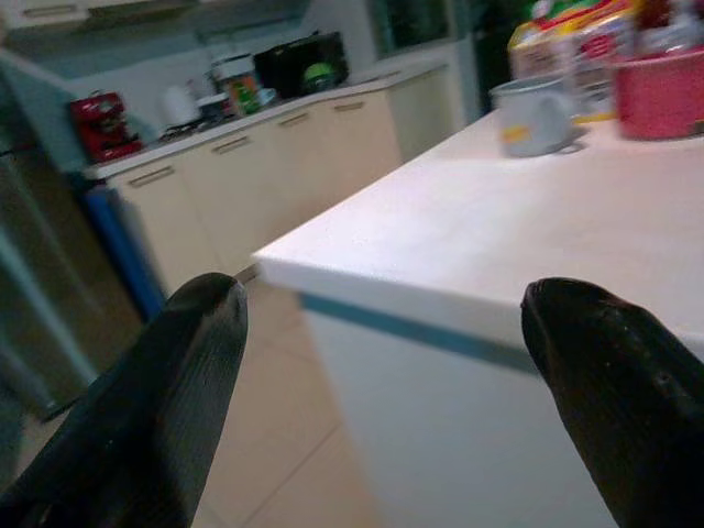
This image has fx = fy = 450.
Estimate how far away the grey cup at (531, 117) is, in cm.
46.2
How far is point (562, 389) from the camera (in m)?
0.086
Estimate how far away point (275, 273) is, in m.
0.434
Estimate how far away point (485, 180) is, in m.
0.479
